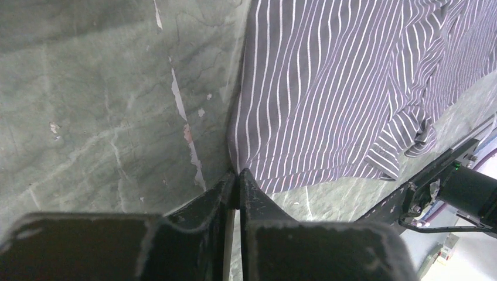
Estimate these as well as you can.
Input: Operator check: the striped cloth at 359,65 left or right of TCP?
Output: right
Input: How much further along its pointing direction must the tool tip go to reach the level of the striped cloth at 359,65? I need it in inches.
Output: 2.6 inches
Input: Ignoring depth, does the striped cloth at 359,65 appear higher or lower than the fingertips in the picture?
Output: higher
